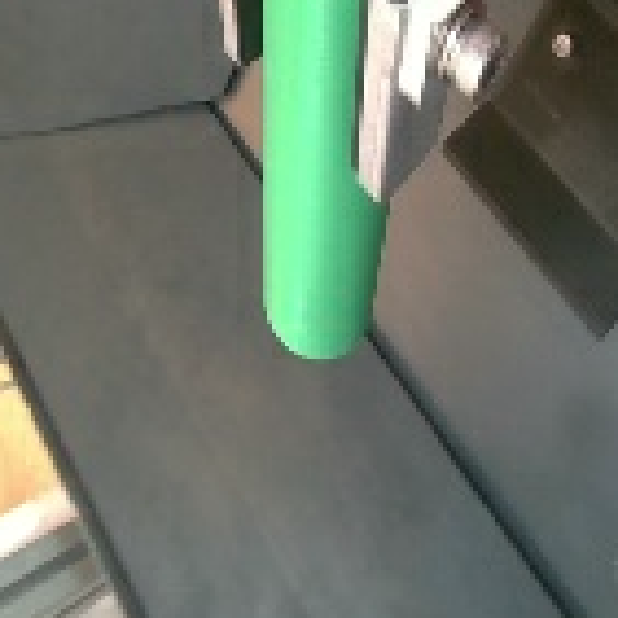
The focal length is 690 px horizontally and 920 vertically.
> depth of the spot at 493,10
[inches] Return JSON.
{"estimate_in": 16.1}
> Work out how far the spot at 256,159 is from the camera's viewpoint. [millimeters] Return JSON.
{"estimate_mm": 530}
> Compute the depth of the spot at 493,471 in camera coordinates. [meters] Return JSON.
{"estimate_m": 0.453}
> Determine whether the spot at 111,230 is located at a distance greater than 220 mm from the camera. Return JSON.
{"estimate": true}
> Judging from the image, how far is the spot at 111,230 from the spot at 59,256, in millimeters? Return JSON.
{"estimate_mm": 42}
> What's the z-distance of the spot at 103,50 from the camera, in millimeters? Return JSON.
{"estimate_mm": 516}
